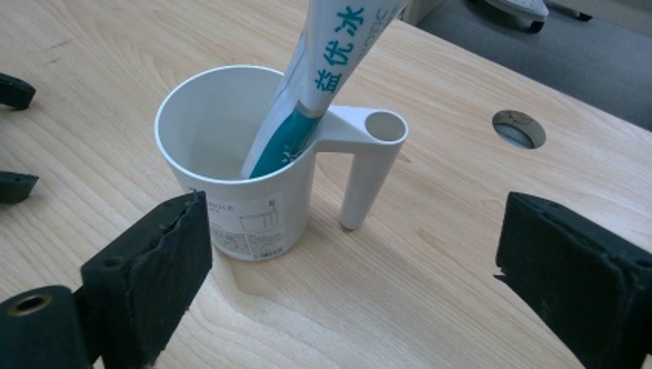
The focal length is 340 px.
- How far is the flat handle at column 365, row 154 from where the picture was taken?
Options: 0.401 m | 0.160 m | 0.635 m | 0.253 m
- 0.160 m
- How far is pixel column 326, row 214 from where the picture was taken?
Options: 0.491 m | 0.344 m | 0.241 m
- 0.241 m
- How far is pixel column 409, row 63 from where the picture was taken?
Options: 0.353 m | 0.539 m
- 0.353 m
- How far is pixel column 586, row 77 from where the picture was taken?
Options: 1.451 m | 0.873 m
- 1.451 m
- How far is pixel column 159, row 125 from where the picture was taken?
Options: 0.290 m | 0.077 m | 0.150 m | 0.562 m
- 0.150 m
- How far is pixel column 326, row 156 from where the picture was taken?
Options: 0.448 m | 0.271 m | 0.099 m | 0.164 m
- 0.271 m
